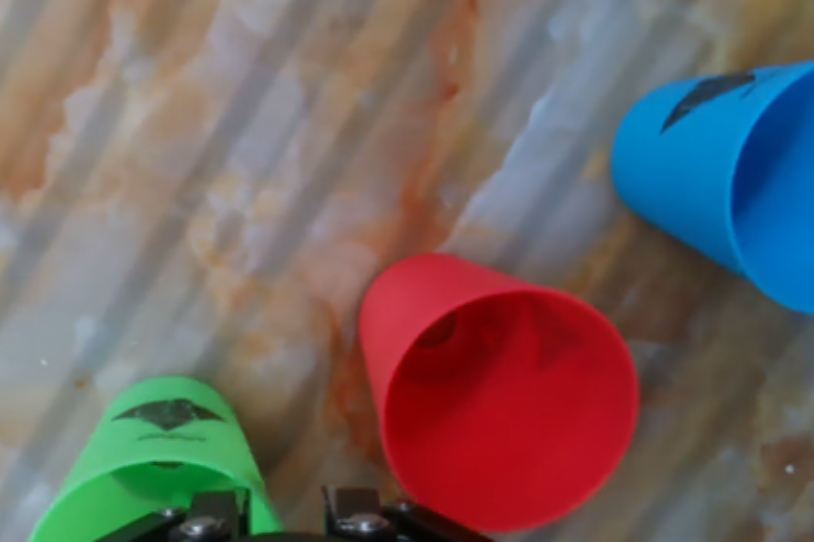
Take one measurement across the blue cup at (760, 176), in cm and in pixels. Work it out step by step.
Actual span ~ 6.6 cm
Opposite edges: (760, 69), (760, 288)
Apparent span = 288 - 69 = 219 px
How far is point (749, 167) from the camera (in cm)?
32.6
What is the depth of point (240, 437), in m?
0.260
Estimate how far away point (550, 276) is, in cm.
33.8
